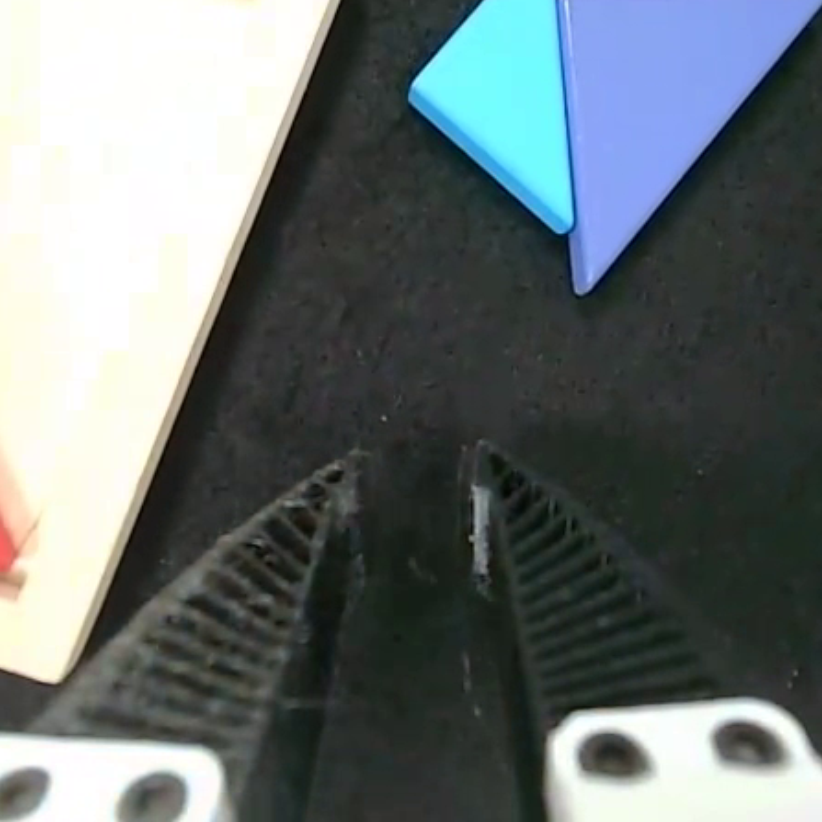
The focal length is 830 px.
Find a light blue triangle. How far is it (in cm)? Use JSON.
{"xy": [508, 76], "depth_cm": 13.8}
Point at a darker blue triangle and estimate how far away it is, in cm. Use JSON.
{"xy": [673, 87], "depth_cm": 14.2}
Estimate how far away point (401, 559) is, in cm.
14.2
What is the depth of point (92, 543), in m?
0.134
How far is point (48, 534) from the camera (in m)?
0.133
